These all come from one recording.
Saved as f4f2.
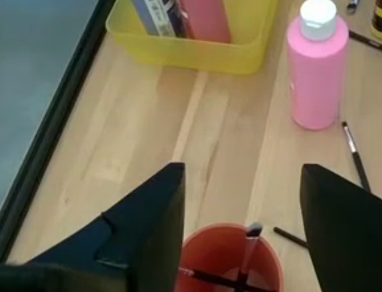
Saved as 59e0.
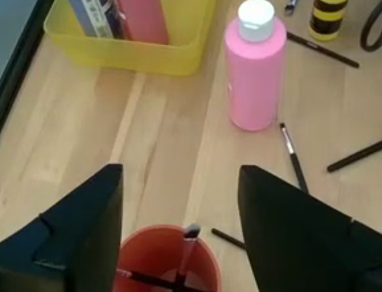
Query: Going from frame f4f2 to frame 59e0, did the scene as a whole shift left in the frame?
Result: yes
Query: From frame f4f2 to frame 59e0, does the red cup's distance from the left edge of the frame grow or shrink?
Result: shrink
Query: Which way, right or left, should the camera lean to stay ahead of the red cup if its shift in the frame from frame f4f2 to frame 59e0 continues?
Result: left
